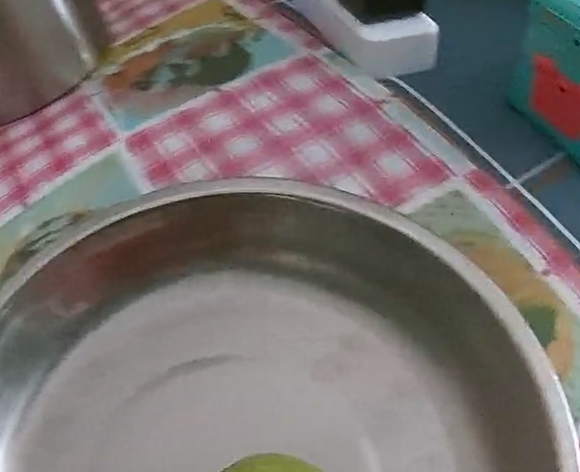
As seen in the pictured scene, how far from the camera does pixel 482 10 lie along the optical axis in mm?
338

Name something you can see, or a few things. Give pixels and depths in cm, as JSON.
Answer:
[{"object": "round steel bowl", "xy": [96, 311], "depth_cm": 20.0}, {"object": "white power strip", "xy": [389, 49], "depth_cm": 27.3}]

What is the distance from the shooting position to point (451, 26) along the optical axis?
0.323 metres

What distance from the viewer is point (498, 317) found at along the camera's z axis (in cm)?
15.7

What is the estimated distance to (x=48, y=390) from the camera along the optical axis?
18.6 cm

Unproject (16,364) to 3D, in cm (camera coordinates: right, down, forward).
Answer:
(-11.2, 4.6, 18.1)

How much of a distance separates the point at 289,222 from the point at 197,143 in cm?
9.2

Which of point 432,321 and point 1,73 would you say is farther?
point 1,73

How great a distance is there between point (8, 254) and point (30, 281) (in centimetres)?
6.8

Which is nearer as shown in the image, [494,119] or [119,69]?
[494,119]

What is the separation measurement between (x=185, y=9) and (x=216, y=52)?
3.07 inches

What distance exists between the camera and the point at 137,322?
20.1cm

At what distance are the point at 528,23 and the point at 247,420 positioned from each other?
0.229 m

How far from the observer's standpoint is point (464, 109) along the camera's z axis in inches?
10.53

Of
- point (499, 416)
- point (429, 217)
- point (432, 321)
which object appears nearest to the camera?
point (499, 416)

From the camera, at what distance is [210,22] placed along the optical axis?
0.339m

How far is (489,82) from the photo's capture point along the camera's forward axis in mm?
282

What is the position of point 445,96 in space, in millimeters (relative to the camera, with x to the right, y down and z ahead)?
(86, -83, 274)
